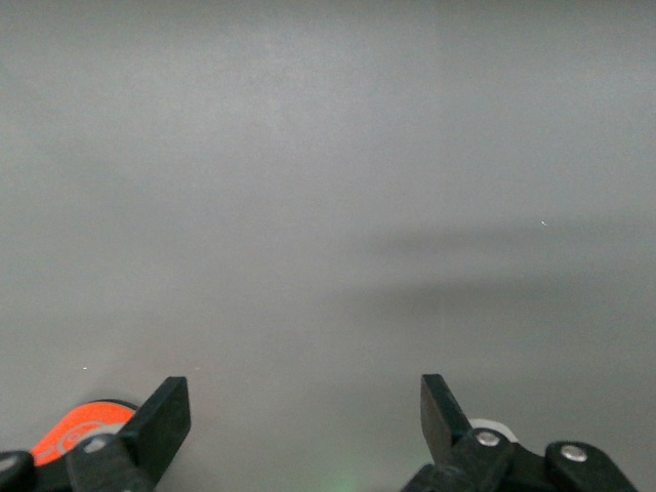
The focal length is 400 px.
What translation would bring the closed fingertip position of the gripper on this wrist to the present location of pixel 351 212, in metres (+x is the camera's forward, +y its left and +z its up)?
(0.379, -0.037, 0.114)

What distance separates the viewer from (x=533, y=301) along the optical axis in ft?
1.833

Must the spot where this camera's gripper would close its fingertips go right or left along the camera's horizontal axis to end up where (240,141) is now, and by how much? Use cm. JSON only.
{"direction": "left", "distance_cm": 11.1}

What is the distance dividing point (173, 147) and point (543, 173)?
0.492 metres

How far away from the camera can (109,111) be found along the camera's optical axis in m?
0.528

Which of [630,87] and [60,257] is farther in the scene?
[60,257]

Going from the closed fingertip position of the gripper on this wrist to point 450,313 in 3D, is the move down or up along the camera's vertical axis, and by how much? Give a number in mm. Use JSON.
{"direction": "down", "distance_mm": 28}

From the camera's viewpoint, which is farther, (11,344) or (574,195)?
(11,344)

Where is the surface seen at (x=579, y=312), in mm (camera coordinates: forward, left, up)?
(558, -352, -87)

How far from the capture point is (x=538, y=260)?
0.543 metres

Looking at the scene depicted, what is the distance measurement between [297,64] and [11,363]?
648 mm

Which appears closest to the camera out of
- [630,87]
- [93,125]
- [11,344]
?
[630,87]

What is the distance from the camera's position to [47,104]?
0.530m

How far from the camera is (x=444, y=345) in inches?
22.99

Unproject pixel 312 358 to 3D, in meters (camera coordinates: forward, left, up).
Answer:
(0.603, 0.029, -0.164)

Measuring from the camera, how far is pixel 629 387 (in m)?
0.582

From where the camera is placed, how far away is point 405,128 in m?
0.511

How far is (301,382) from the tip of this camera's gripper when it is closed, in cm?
47.4

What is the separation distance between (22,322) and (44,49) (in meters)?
0.404

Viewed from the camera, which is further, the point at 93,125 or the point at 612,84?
the point at 93,125

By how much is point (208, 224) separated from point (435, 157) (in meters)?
0.323

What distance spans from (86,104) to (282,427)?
1.817ft

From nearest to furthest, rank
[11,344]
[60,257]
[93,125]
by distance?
1. [93,125]
2. [60,257]
3. [11,344]

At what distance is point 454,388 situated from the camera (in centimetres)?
60.0

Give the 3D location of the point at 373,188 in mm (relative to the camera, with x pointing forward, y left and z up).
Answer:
(533, -57, 83)

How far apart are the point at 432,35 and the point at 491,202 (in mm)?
223

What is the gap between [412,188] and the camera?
529 mm
